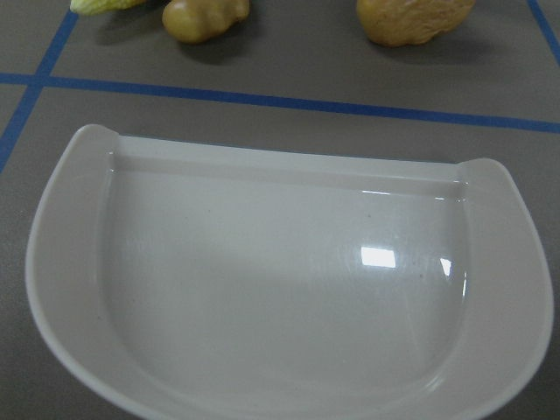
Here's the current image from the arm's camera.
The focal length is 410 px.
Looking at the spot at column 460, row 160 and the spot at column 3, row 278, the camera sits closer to the spot at column 3, row 278.
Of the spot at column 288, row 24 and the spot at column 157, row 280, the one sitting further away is the spot at column 288, row 24.
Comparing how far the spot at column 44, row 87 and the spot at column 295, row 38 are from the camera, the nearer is the spot at column 44, row 87.
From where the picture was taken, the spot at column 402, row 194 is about 245 mm away.
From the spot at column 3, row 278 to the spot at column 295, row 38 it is 254 mm.
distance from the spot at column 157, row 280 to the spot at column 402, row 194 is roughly 148 mm
